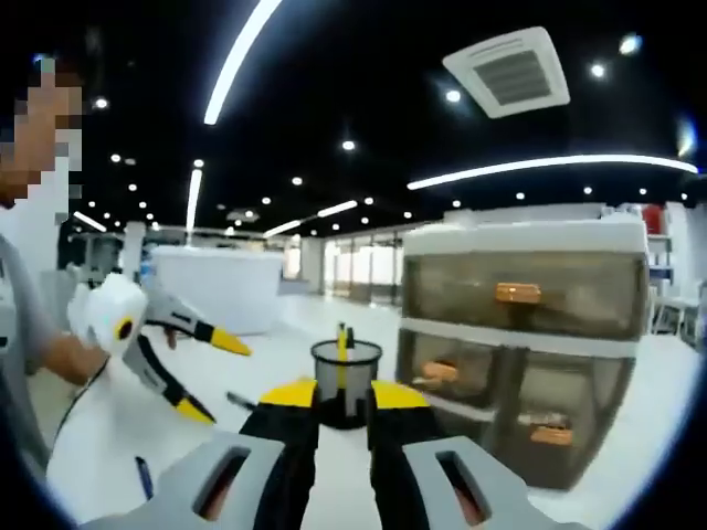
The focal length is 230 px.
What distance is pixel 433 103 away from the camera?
1.829m

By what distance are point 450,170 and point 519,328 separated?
379.3 cm

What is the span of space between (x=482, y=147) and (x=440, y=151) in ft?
2.009

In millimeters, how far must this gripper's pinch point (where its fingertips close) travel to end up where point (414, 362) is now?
95

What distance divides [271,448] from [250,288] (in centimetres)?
61.2

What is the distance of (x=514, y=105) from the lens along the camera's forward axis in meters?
1.272

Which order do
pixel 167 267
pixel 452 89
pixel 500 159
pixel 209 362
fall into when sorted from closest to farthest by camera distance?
pixel 209 362
pixel 167 267
pixel 452 89
pixel 500 159

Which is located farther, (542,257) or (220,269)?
(220,269)

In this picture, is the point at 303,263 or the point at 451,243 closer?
the point at 451,243

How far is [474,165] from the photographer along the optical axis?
9.440ft

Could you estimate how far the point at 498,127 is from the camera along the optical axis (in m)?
1.902

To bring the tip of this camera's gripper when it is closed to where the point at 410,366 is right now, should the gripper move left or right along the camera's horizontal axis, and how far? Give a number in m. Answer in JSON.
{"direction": "right", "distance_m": 0.049}

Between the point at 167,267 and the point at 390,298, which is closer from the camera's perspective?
the point at 167,267

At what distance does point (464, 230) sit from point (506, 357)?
0.342ft

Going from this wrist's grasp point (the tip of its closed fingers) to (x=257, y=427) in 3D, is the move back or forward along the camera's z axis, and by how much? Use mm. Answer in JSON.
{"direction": "back", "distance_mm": 69}

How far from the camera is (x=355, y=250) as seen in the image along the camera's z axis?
5283 millimetres

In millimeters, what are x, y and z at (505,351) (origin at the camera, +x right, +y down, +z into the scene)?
(117, 57, 137)

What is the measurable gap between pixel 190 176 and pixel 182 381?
4525 millimetres

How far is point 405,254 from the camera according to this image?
219mm

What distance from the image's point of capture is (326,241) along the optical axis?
5.271 m

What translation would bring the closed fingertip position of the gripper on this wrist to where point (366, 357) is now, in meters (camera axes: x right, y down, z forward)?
(0.015, 0.055, 0.168)

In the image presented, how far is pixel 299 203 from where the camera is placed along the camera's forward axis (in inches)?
195.80

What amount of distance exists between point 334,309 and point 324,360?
96.0 centimetres

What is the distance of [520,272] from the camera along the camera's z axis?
0.132 m

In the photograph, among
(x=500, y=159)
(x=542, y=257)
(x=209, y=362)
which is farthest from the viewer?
(x=500, y=159)

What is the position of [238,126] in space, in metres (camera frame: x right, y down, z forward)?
(-1.372, -1.865, 2.304)

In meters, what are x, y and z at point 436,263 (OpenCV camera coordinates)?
(0.077, -0.009, 0.190)
